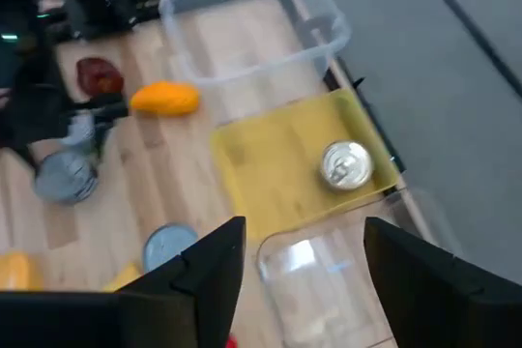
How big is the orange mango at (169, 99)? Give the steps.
Actual span ≈ 11.5 cm
Opposite edges: (132, 96), (199, 102)
Apparent span = sqrt((199 - 132)^2 + (102 - 96)^2) = 67 px
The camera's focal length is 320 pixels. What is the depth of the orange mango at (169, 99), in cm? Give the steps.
Distance from the camera = focal length * actual span / apparent span = 320 * 11.5 / 67 = 54.9 cm
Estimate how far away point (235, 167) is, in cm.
54.8
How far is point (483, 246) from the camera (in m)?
1.381
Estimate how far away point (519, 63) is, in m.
1.779
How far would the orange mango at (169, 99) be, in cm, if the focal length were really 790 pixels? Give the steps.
Distance from the camera = focal length * actual span / apparent span = 790 * 11.5 / 67 = 135.6 cm
